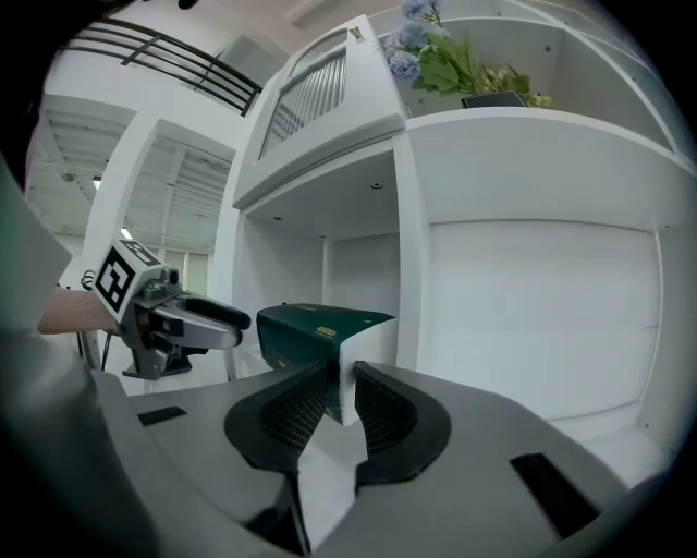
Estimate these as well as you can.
Operator: Compute the depth difference, the pack @ (309,326) minus point (270,375). Reply in plain English.
Robot: Estimated 45 mm.
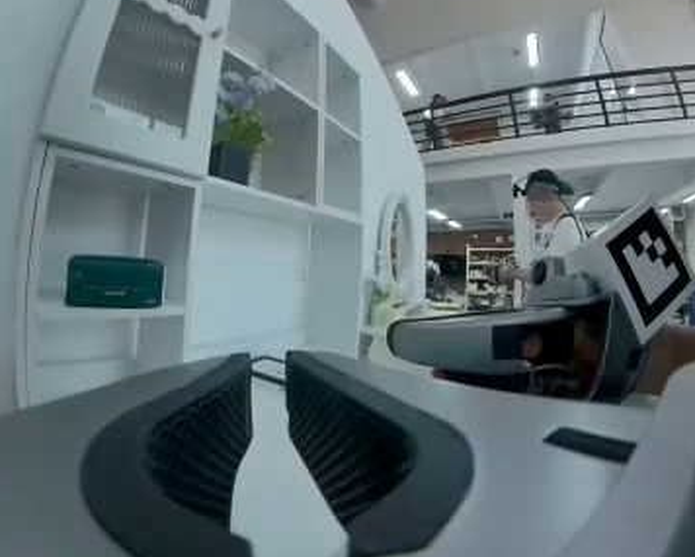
Operator: Compute the depth difference, point (303,229) minus point (178,172). Reply in plain English.
Robot: Estimated 727 mm.
